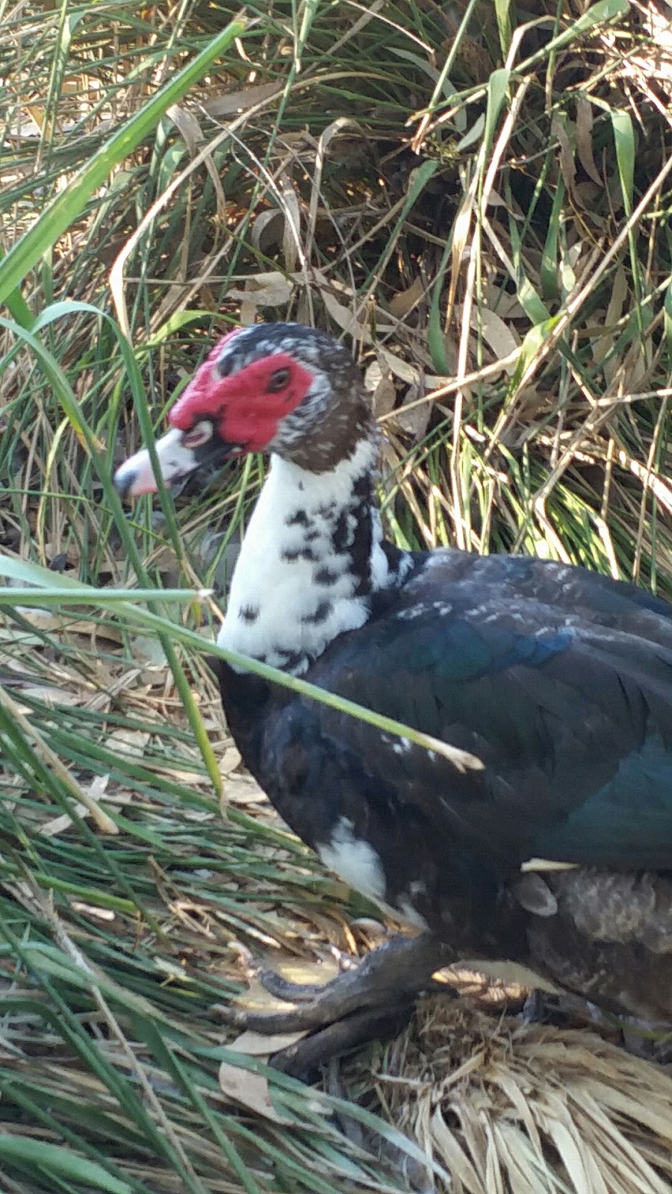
The width of the fallen dry leaf at (x=264, y=1042) is 1.2 cm.
